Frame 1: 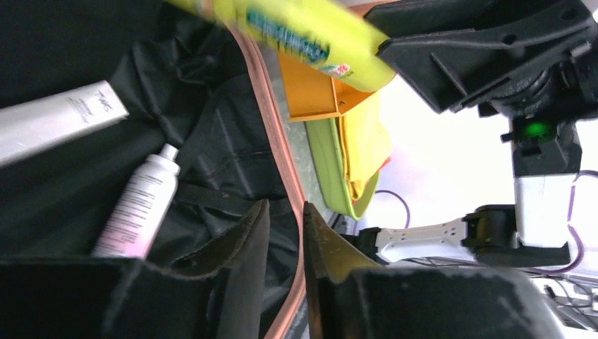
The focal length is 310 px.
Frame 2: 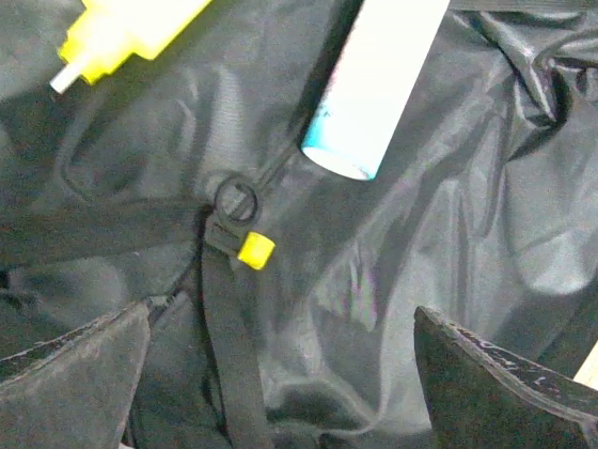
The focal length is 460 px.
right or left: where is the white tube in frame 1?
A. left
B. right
A

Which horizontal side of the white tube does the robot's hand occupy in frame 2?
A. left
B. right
A

